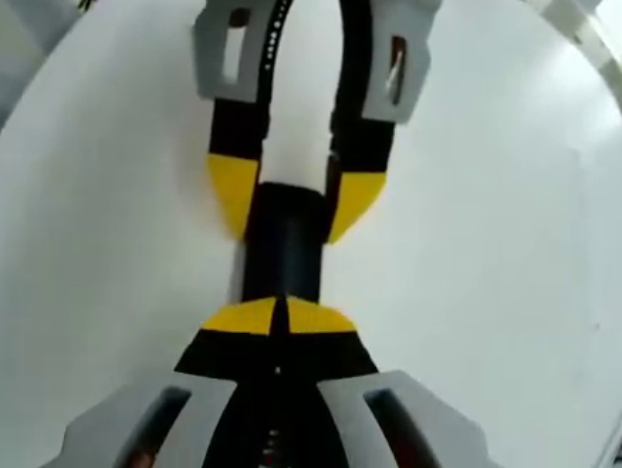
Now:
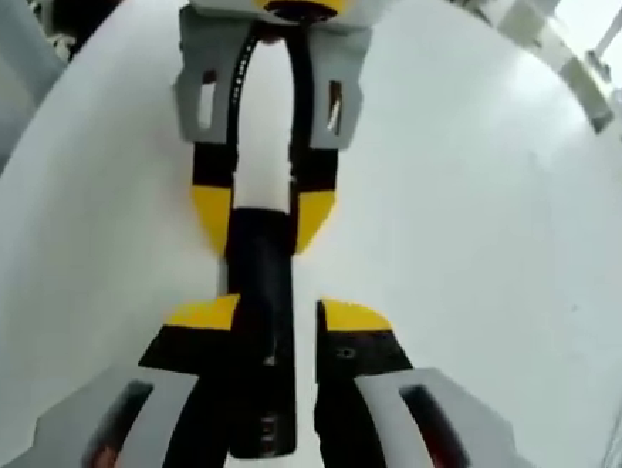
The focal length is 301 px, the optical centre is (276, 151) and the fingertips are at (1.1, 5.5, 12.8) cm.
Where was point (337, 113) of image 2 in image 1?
[397, 77]
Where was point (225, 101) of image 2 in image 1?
[257, 51]
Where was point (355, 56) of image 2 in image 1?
[426, 9]
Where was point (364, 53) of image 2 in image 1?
[435, 8]
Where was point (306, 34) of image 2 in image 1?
out of view
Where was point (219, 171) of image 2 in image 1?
[244, 138]
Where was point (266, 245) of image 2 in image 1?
[293, 228]
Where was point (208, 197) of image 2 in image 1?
[227, 168]
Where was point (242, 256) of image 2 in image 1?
[264, 239]
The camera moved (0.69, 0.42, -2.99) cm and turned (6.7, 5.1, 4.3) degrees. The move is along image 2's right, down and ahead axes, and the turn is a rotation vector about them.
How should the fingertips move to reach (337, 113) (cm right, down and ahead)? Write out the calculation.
Match in image 1: (397, 77)
Lens distortion: too large to triangulate
Depth by eye: about 15.1 cm
Right of the camera = (x - centre x) * depth / focal length = (337 - 276) * 15.1 / 301 = 3.1 cm
Down from the camera = (y - centre y) * depth / focal length = (113 - 151) * 15.1 / 301 = -1.9 cm
Offset = (right, down, depth) - fingertips = (3.1, -1.9, 15.1) - (1.1, 5.5, 12.8) = (2.0, -7.4, 2.3) cm
Between the fingers? no
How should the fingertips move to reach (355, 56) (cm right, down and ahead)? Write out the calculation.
Match in image 1: (426, 9)
Lens distortion: too large to triangulate
Depth by eye: about 13.9 cm
Right of the camera: about 3.9 cm
Down from the camera: about -4.7 cm
Offset = (right, down, depth) - fingertips = (3.9, -4.7, 13.9) - (1.1, 5.5, 12.8) = (2.8, -10.2, 1.1) cm
Between the fingers? no
